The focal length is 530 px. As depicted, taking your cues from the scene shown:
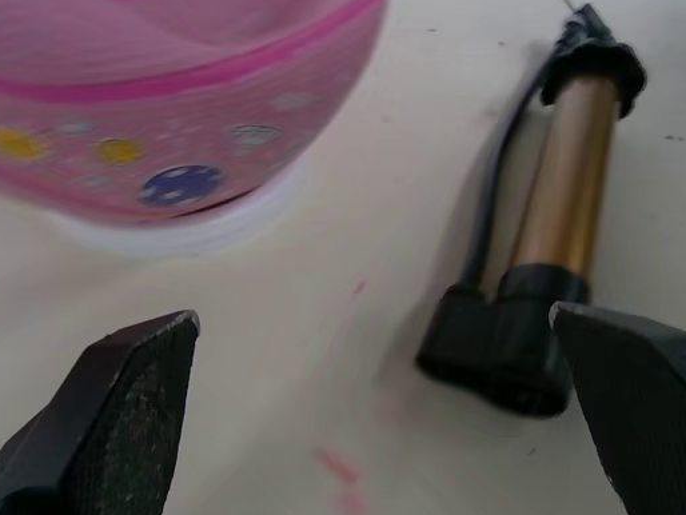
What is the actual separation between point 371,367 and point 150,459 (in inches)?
3.91

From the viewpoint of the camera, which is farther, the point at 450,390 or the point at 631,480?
the point at 450,390

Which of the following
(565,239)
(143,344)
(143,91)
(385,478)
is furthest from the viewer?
(565,239)

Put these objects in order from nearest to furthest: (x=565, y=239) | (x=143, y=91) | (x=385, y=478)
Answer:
(x=143, y=91) < (x=385, y=478) < (x=565, y=239)

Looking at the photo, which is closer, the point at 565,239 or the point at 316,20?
the point at 316,20

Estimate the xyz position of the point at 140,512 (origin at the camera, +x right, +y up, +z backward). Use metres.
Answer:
(-0.027, -0.034, -0.068)

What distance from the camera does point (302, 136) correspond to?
164mm

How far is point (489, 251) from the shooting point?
0.676 feet

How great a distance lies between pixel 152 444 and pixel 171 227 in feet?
0.430

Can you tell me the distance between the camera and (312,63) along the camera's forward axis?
0.136 meters

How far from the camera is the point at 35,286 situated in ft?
0.558

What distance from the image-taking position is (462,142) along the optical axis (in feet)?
0.807

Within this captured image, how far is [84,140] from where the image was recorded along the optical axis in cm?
12.0

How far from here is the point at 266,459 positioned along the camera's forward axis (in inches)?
5.47

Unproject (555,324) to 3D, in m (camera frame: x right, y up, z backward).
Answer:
(0.042, -0.013, -0.105)

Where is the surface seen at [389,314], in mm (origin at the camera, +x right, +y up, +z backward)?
(15, -19, -179)

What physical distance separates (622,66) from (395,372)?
0.182m

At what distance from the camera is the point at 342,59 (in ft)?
0.472

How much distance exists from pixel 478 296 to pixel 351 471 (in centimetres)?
7.1

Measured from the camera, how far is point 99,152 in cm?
12.5

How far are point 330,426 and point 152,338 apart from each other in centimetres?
8.5

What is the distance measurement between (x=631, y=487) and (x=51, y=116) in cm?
12.8

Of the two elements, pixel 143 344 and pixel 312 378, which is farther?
pixel 312 378
